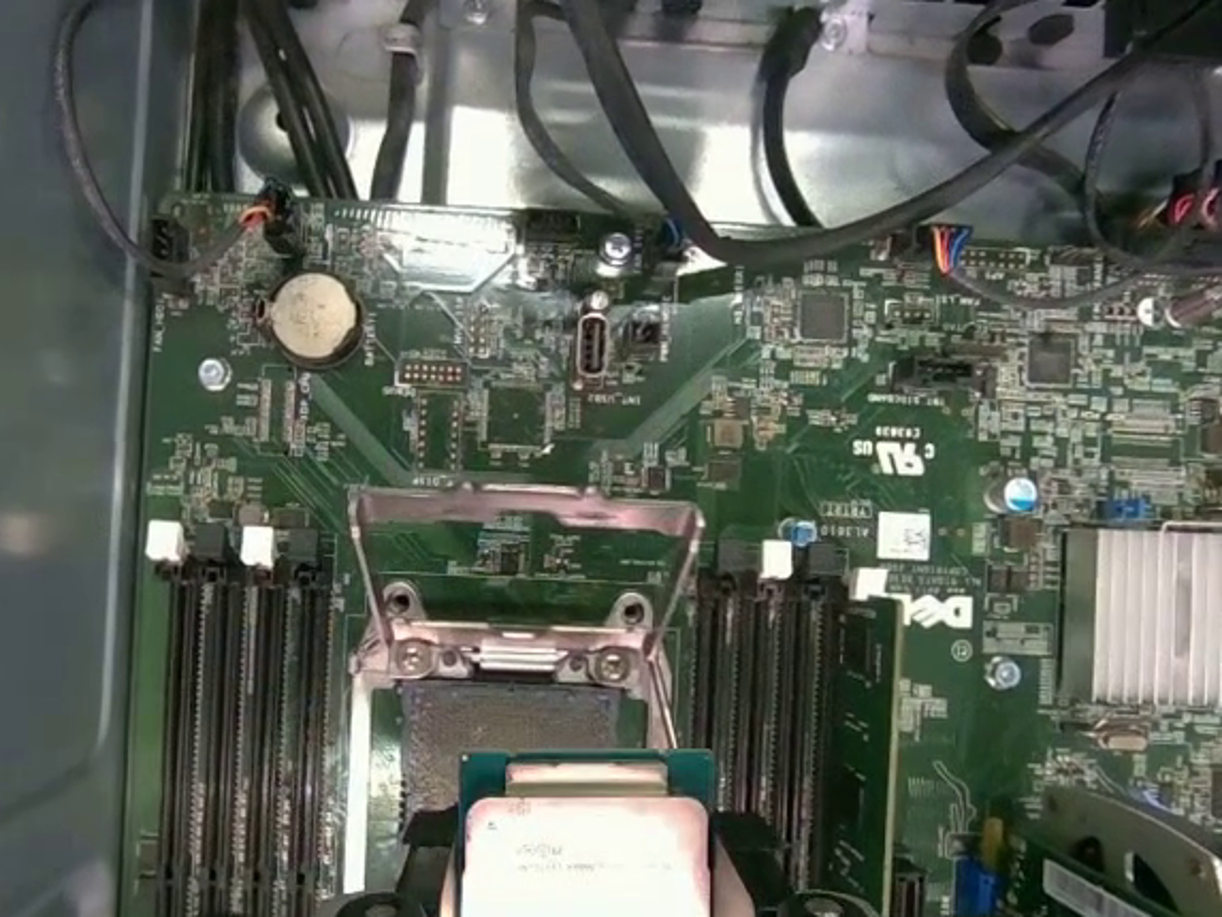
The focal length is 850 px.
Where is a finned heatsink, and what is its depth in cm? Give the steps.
Position in the image: (1144, 589)
Endpoints: (1142, 532), (1142, 704)
Size in the image = 704 - 532 = 172 px
Actual size ≈ 4.1 cm
Distance from the camera = focal length · actual size / size in the image = 850 · 4.1 / 172 = 20.3 cm
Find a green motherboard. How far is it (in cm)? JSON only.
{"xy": [883, 423], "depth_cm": 20.9}
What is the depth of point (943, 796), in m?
0.208
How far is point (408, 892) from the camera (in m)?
0.114
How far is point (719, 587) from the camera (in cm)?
20.1
